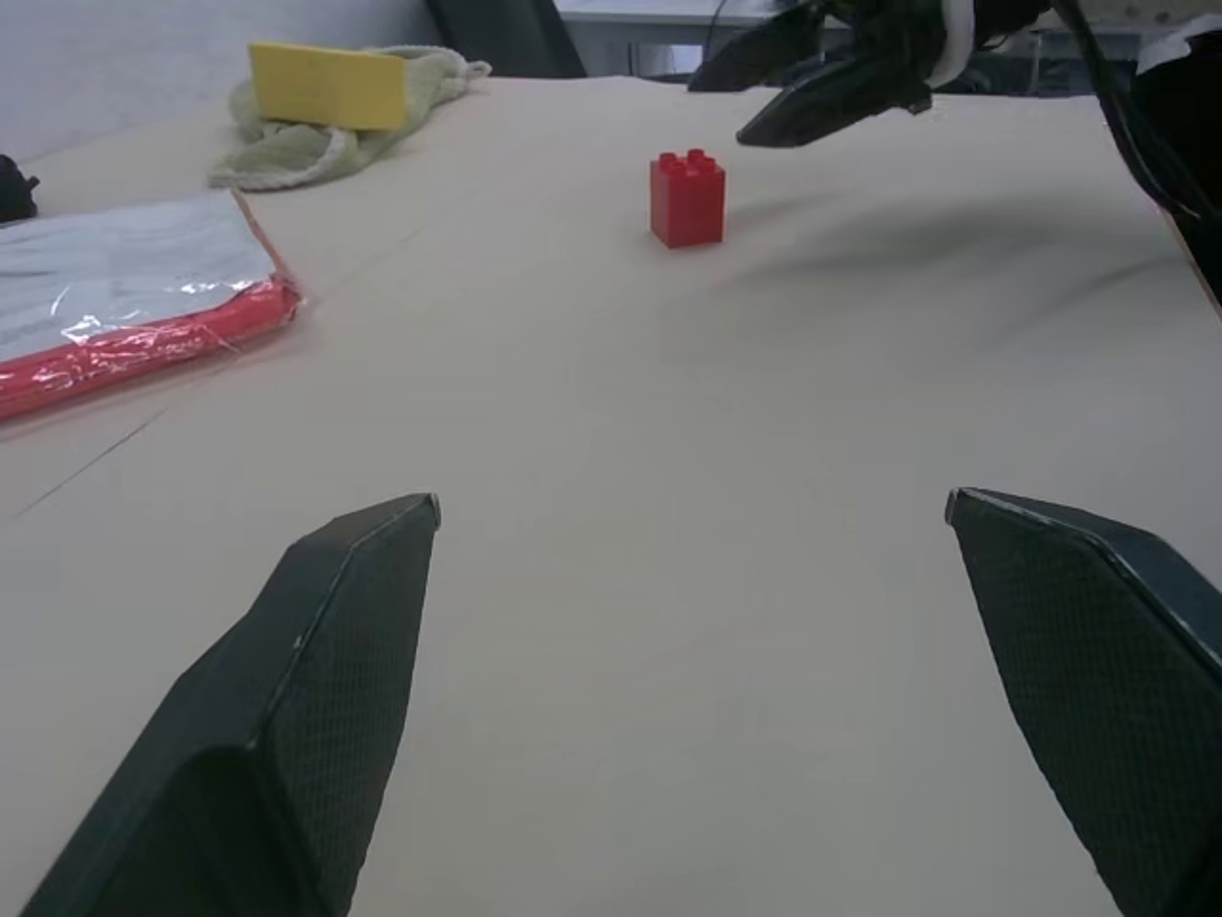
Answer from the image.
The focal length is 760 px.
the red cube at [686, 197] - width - 4.0 centimetres
